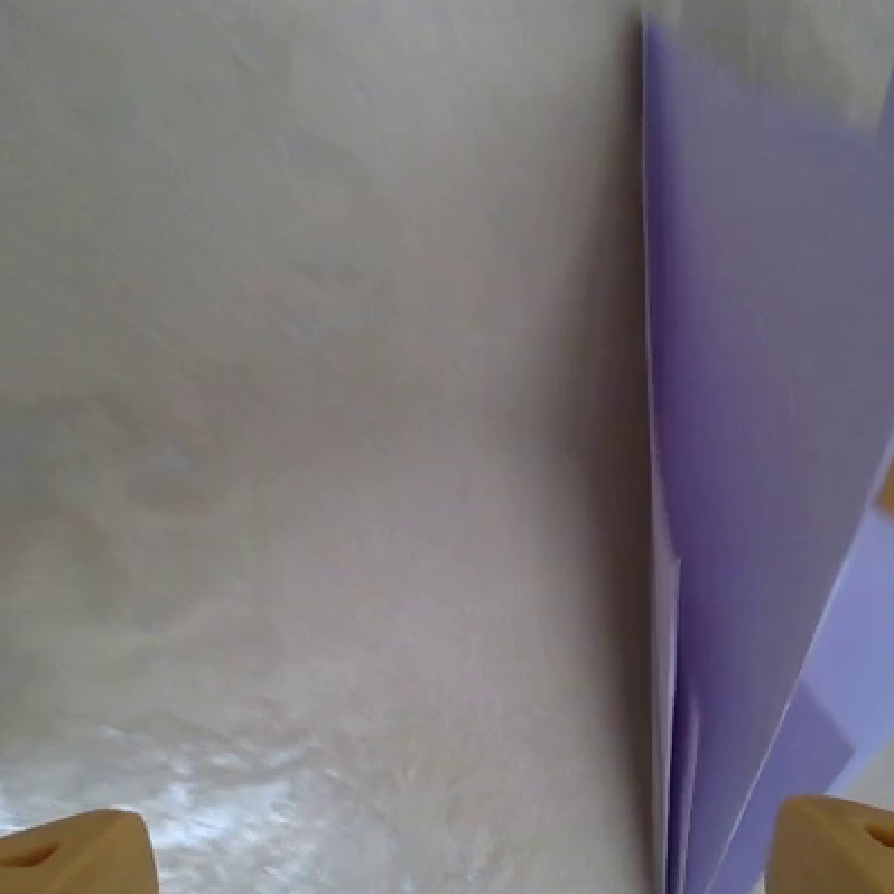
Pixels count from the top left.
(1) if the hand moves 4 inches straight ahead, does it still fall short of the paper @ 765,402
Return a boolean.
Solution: False
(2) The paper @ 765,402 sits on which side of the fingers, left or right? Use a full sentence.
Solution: Horizontally, the paper @ 765,402 is offset from the gripper to the right.
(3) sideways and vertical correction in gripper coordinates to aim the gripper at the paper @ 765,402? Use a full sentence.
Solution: In gripper coordinates, pointing the fingers straight at the paper @ 765,402 calls for a shift of 2.1 inches right and 1.0 inches up.
